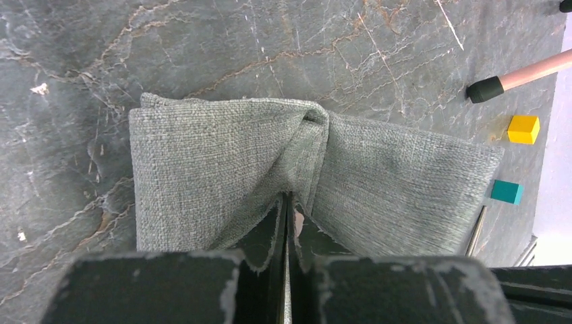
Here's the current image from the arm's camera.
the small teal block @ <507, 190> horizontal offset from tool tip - Right 273mm.
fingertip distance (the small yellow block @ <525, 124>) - 363mm.
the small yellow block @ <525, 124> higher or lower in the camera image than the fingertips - Higher.
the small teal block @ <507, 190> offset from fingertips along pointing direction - 119mm.
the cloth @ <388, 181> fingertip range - 51mm.
